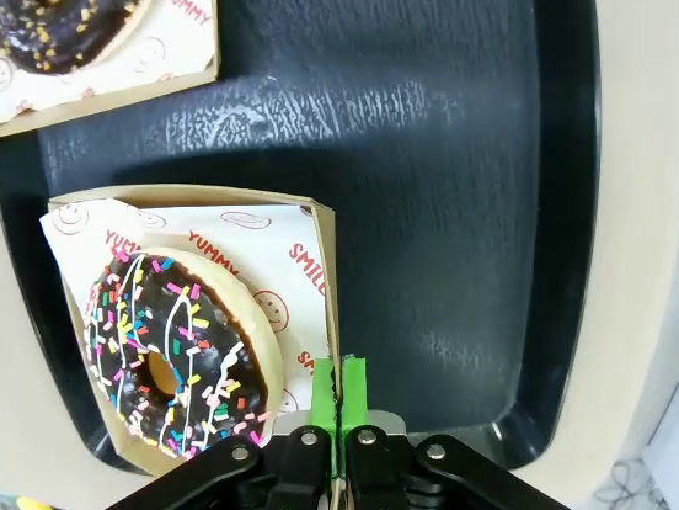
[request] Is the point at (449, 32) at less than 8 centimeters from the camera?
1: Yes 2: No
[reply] 2: No
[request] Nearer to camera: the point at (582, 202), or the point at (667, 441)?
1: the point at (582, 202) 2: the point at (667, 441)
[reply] 1: the point at (582, 202)
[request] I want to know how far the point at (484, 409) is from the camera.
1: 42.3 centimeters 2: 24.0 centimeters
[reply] 2: 24.0 centimeters
